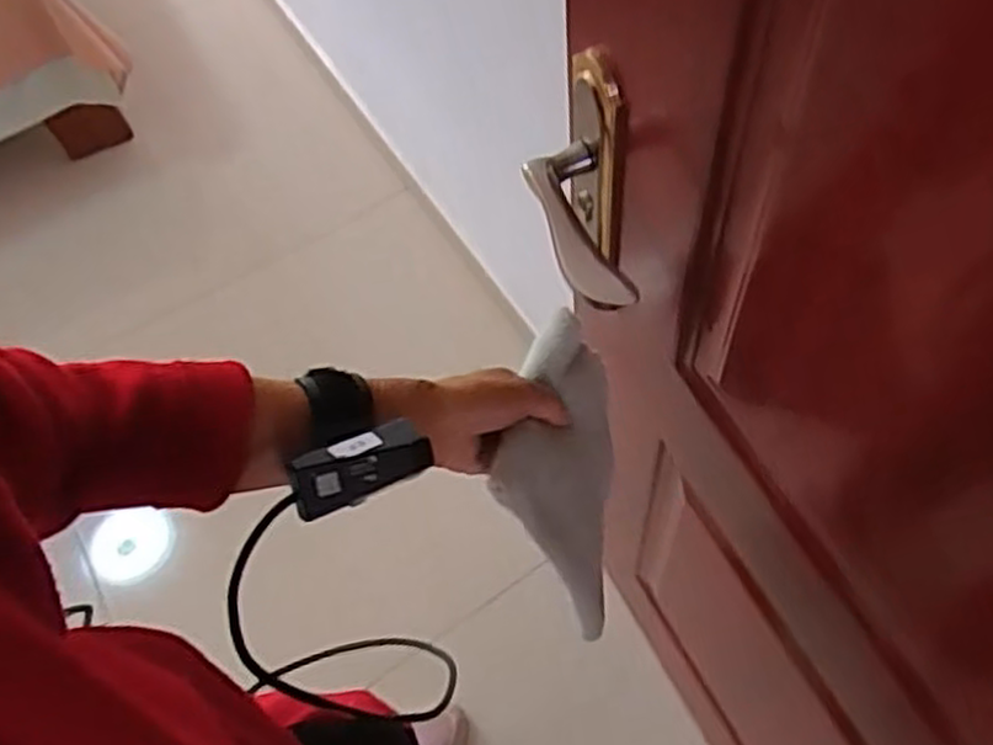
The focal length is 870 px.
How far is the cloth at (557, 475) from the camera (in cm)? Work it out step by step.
Opposite edges: (557, 311), (591, 641)
Physical size ≈ 22.4 cm
Size in the image = √((591 - 557)² + (641 - 311)²) = 332 px
Distance from the camera = focal length × physical size / size in the image = 870 × 22.4 / 332 = 58.7 cm
